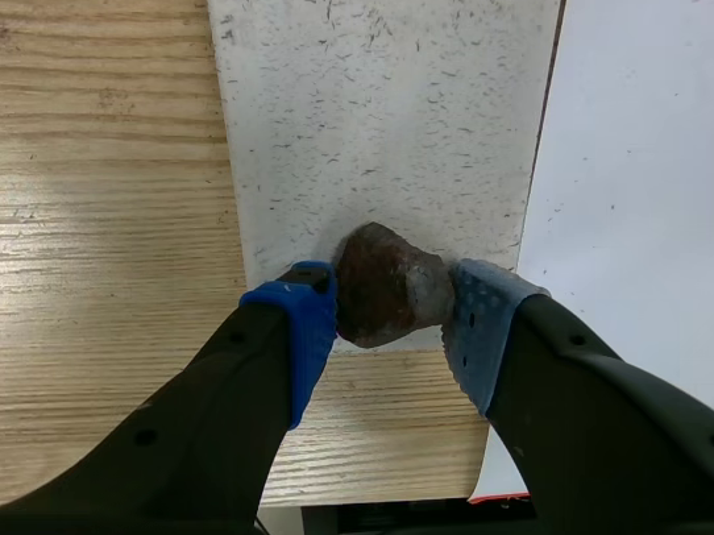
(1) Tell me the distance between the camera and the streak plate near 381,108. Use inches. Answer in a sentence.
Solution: The depth of the streak plate near 381,108 is 3.7 inches.
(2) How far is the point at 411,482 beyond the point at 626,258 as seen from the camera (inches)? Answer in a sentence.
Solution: Subtracting the depth of the point at 626,258 from that of the point at 411,482 gives 1.6 inches.
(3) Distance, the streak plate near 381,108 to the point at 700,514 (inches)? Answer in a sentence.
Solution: The streak plate near 381,108 and the point at 700,514 sit about 3.1 inches from each other.
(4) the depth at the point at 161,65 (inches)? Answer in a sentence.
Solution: The point at 161,65 is at a depth of 4.0 inches.
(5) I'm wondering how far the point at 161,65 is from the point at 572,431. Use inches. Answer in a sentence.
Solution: A straight line from the point at 572,431 to the point at 161,65 would be 4.1 inches long.
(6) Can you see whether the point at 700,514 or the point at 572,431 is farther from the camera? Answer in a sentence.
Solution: Of the pair the point at 700,514 and the point at 572,431, the one farther out is the point at 572,431.
